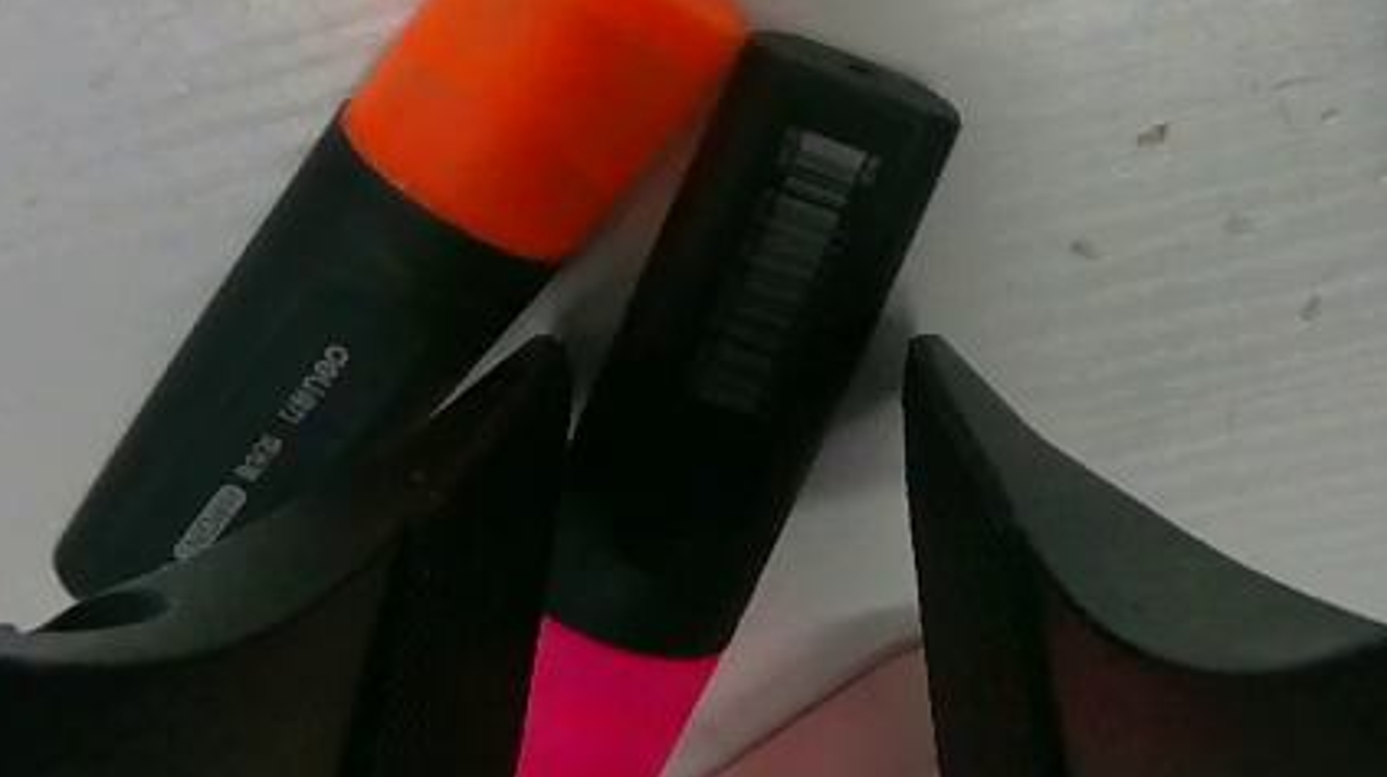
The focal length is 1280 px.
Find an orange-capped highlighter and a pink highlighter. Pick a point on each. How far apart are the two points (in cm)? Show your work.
Orange-capped highlighter: pixel (568, 37), depth: about 11.8 cm
Pink highlighter: pixel (788, 234), depth: about 13.0 cm
Gap in the image plane: about 2.7 cm
Depth gap = 13.0 - 11.8 = 1.2 cm
Distance = sqrt(gap in the image plane^2 + depth gap^2) = sqrt(2.7^2 + 1.2^2) = 3.0 cm
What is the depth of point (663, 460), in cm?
13.7
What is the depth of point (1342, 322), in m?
0.153
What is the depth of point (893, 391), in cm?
15.5
